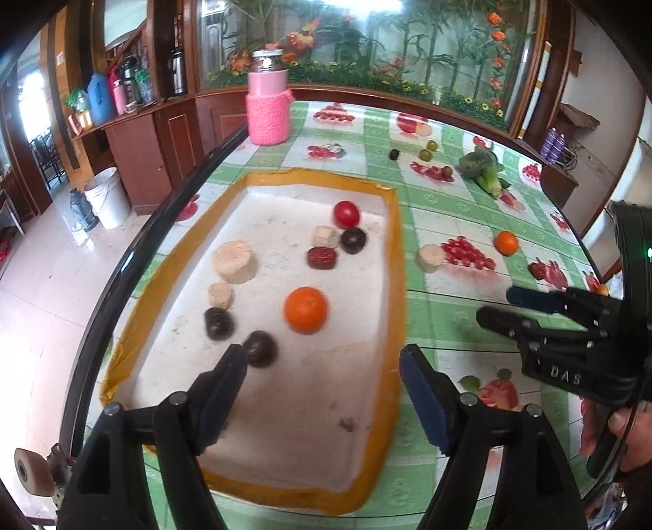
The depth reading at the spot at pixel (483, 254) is 0.27 metres.
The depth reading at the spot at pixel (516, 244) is 0.26 metres.
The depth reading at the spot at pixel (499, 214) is 0.34 metres.
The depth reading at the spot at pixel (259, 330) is 0.18 metres.
